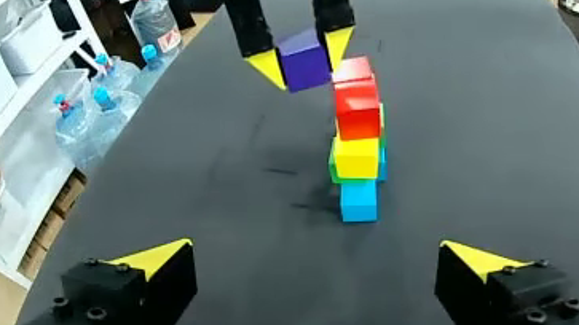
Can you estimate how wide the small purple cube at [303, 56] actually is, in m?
Just about 0.030 meters.

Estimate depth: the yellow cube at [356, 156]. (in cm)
About 24.1 centimeters.

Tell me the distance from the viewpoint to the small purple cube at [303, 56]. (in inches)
Maybe 8.6 inches.

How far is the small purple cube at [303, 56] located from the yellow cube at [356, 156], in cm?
roughly 8.1 centimeters

